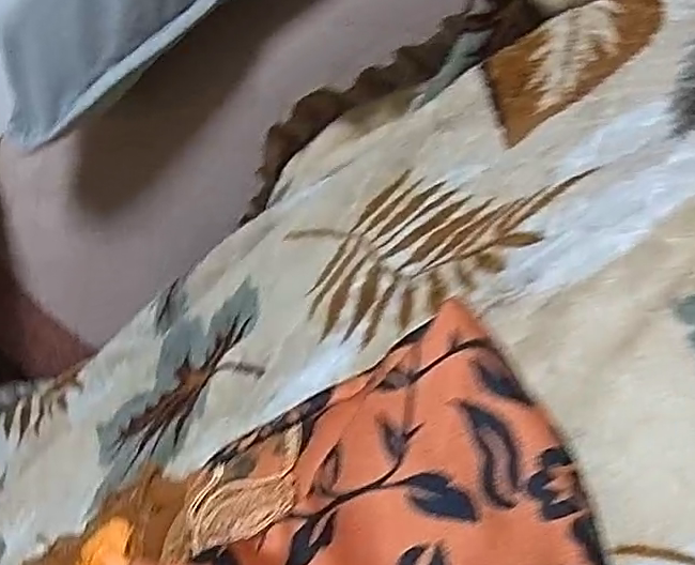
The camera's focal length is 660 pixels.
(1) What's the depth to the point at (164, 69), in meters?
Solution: 0.475 meters
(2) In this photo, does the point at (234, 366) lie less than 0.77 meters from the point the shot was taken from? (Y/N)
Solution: Y
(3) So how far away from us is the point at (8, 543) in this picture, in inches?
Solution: 16.8 inches
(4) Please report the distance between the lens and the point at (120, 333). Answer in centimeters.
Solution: 50.4 centimeters
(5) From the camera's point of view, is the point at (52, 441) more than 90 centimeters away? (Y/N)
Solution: N
